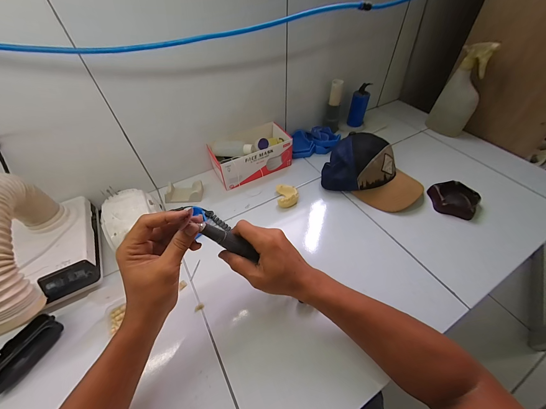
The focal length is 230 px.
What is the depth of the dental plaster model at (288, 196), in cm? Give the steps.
Edge pixels: (286, 185), (286, 208)
Physical span ≈ 5.8 cm
Span in the image = 208 - 185 = 23 px
Distance from the camera = focal length × physical span / span in the image = 230 × 5.8 / 23 = 58.0 cm
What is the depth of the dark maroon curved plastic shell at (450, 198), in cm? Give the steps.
Edge pixels: (426, 190), (478, 204)
Physical span ≈ 12.9 cm
Span in the image = √((478 - 426)² + (204 - 190)²) = 54 px
Distance from the camera = focal length × physical span / span in the image = 230 × 12.9 / 54 = 54.9 cm
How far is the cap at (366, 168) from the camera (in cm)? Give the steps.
Edge pixels: (330, 154), (424, 190)
Physical span ≈ 24.6 cm
Span in the image = √((424 - 330)² + (190 - 154)²) = 101 px
Distance from the camera = focal length × physical span / span in the image = 230 × 24.6 / 101 = 56.0 cm
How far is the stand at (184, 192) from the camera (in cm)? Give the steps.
Edge pixels: (164, 194), (203, 191)
Physical span ≈ 9.9 cm
Span in the image = √((203 - 164)² + (194 - 191)²) = 39 px
Distance from the camera = focal length × physical span / span in the image = 230 × 9.9 / 39 = 58.4 cm
